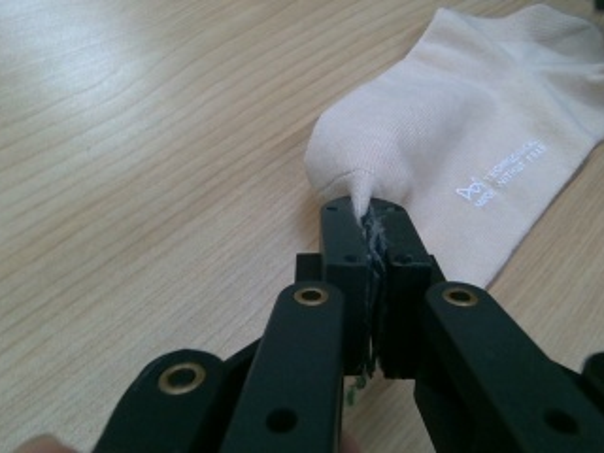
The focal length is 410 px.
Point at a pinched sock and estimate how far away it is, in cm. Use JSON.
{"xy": [461, 136], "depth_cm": 14.7}
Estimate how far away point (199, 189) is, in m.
0.135
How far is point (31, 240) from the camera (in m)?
0.121
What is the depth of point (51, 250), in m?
0.119
